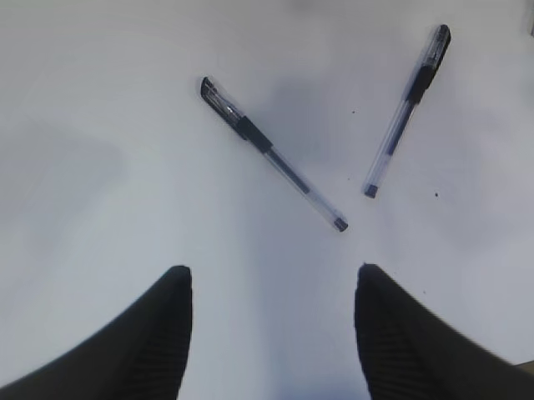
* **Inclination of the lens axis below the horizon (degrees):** 81
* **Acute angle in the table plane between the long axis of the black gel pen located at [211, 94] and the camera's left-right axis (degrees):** 45
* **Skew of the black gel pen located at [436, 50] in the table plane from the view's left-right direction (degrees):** 64
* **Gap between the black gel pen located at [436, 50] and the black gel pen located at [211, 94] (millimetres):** 24
